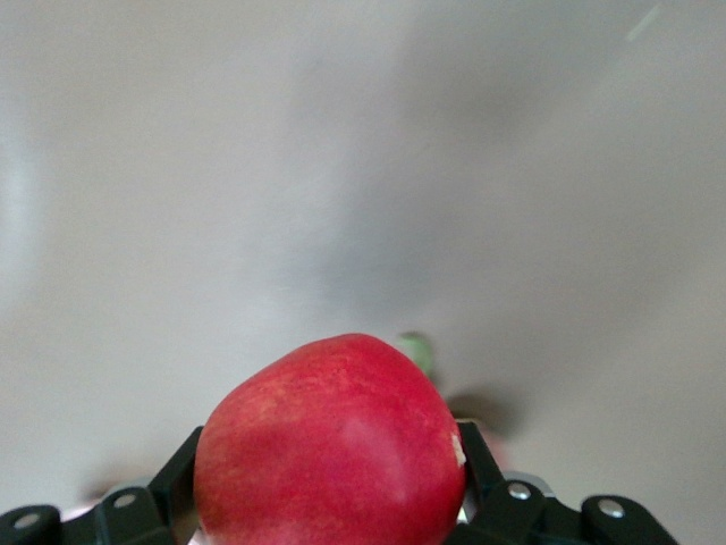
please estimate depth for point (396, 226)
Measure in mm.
Approximately 288 mm.
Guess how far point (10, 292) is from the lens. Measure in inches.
14.7 in from the camera.
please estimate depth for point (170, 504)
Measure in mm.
About 114 mm from the camera.
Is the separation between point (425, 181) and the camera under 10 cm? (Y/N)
N
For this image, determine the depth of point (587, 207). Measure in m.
About 0.262 m.
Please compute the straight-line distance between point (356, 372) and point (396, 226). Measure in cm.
It comes to 17.6 cm.
